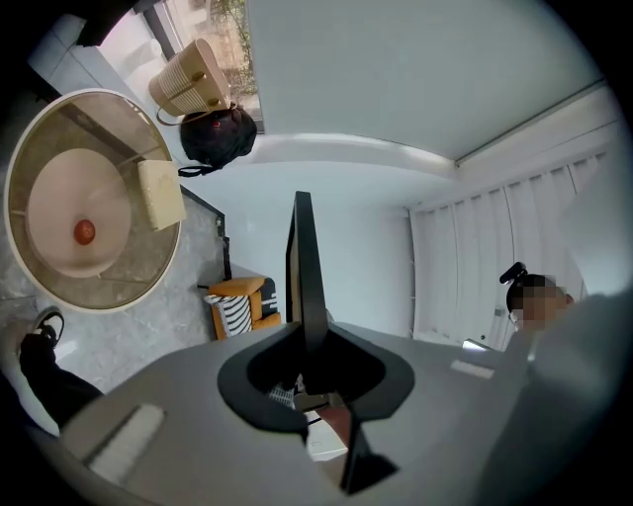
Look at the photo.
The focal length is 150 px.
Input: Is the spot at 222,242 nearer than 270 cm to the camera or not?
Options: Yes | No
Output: Yes
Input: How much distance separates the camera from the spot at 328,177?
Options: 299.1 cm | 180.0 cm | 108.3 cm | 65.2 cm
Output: 108.3 cm
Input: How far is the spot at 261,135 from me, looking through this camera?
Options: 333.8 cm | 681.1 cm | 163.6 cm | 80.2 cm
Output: 80.2 cm
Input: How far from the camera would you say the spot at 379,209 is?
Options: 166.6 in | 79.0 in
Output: 79.0 in
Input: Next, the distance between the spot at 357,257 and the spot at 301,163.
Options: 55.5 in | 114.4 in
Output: 55.5 in
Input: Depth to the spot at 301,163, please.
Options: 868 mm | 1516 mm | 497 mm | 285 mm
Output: 868 mm
